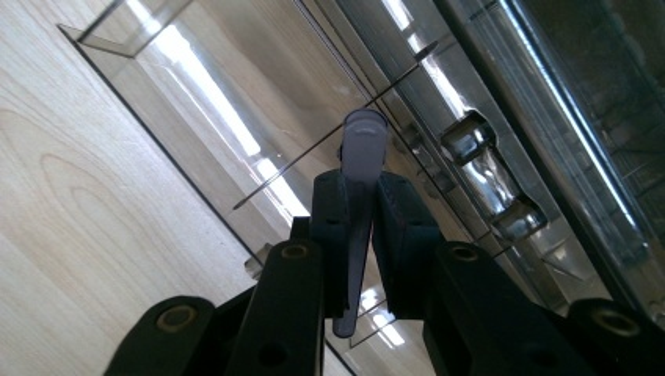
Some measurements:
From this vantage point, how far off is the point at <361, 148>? 9.0 cm
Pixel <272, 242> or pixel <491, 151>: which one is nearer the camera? pixel <491, 151>
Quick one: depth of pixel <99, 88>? 16.7 cm
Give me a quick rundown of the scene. Black gripper fingers are closed around a slim rounded item above a pale wood-grain surface. Clear see-through box-like pieces sit below, with a thin dark line or rod crossing diagonally behind the fingers. Shiny metallic parts and a darker area are on the right.
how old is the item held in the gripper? Can't tell from the photo.
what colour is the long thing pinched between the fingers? It's a dark grey with a slight purple tint.
